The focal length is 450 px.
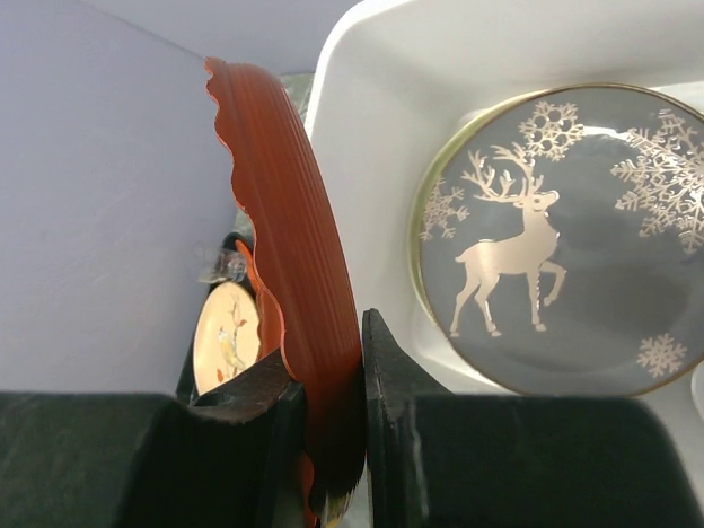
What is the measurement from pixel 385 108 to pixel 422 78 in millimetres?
39

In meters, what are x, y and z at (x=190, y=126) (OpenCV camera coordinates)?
(-0.261, -0.221, 0.716)

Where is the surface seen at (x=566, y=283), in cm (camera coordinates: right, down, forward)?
(14.7, 1.3, 29.8)

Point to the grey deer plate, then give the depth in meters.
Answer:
[556, 242], 0.307 meters

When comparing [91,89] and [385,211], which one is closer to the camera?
[385,211]

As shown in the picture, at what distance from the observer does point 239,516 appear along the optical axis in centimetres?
5.6

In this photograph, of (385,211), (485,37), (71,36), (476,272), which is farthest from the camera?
(71,36)

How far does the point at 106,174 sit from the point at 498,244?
587mm

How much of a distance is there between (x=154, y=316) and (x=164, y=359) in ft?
0.28

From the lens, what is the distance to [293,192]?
10.2 cm

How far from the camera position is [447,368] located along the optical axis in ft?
1.25

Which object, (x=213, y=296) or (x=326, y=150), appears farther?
(x=213, y=296)

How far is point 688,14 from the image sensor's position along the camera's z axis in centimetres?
22.8

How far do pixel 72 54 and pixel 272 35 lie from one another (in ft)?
0.91

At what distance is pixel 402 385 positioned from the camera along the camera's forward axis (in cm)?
8.2

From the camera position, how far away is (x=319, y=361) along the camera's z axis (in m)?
0.10

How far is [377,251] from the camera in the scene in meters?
0.39

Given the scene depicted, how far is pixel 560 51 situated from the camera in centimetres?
28.8
